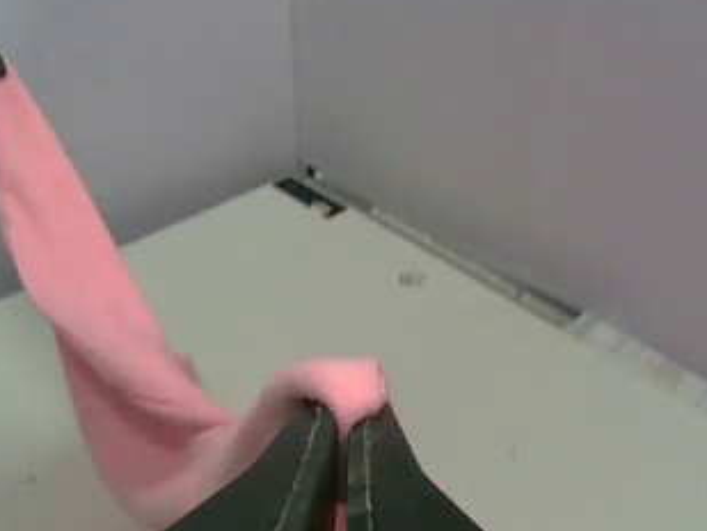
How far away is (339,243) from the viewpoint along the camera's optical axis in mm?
1046

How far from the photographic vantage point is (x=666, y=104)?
2.580 ft

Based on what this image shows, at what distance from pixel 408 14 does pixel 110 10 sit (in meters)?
0.311

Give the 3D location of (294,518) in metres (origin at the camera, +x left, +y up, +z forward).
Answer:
(0.006, -0.025, 0.089)

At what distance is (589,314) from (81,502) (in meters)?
0.544

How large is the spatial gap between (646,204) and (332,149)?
1.479ft

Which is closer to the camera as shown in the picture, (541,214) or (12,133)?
(12,133)

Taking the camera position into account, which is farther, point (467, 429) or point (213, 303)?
point (213, 303)

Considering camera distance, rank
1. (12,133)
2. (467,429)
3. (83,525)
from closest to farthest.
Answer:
1. (12,133)
2. (83,525)
3. (467,429)

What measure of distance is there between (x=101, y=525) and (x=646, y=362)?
21.21 inches

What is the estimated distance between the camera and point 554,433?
79.5 cm

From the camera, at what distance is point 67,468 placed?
0.764 m

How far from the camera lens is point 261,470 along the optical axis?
0.103m

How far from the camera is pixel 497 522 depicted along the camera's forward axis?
0.713 metres

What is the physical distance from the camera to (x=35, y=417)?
814 millimetres

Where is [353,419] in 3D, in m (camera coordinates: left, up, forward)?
(0.000, -0.022, 0.126)

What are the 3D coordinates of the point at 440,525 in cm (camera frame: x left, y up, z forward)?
(-0.9, -2.6, 8.7)

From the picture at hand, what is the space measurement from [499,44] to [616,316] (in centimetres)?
30.4

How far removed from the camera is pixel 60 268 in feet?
1.644

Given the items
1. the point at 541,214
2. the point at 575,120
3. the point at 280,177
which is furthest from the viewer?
the point at 280,177

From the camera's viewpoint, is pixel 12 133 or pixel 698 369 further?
pixel 698 369

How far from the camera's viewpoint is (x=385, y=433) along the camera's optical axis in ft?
0.389

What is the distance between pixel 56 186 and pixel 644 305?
23.73 inches
